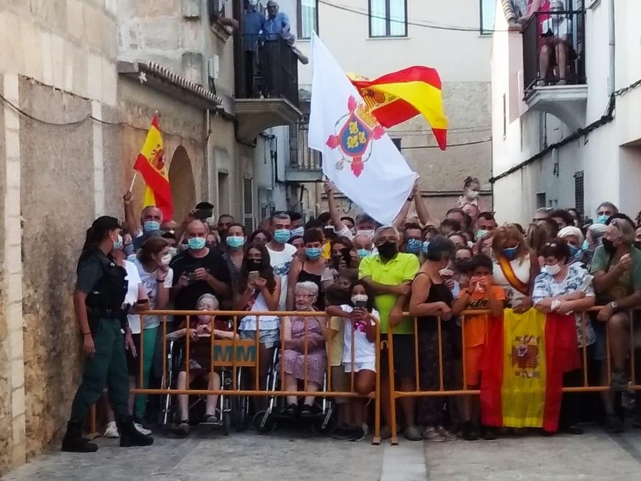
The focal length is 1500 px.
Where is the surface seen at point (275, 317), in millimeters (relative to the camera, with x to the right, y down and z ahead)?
(-384, 656, 12837)

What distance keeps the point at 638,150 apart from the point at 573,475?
8.15 meters

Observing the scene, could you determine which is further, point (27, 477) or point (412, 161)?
point (412, 161)

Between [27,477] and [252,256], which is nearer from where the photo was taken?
[27,477]

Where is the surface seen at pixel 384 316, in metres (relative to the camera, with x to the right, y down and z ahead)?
(0.53, 0.63, 12.51)

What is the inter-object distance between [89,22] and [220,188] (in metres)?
9.91

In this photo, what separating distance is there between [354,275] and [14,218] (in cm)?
315

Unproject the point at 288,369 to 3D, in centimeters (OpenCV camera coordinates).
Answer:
(-27, 109, 1273)

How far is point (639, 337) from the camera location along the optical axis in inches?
499

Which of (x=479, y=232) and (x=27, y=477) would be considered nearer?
(x=27, y=477)

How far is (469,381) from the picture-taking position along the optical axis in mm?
12506

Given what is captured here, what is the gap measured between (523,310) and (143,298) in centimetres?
320

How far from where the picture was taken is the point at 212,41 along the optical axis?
22.0 meters

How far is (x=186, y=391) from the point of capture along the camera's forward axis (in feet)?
41.8

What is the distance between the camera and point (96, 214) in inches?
533

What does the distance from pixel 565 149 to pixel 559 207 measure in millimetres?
1166

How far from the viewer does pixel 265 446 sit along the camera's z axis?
1217 centimetres

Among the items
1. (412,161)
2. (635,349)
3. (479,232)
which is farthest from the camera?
(412,161)

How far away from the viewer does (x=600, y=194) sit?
64.6 feet

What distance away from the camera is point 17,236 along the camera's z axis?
1102cm

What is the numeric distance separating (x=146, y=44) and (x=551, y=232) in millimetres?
9141

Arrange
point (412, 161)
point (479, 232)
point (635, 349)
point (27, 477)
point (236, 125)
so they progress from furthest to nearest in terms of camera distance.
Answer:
point (412, 161) → point (236, 125) → point (479, 232) → point (635, 349) → point (27, 477)

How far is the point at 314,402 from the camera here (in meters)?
13.0
